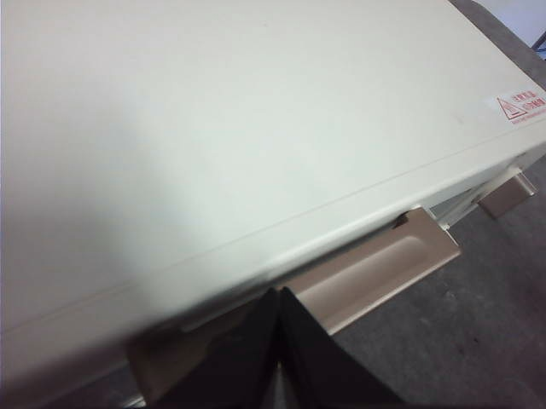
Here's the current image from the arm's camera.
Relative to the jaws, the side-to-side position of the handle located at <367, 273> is 1.3 inches to the right.
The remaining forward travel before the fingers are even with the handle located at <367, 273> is 1.0 inches.
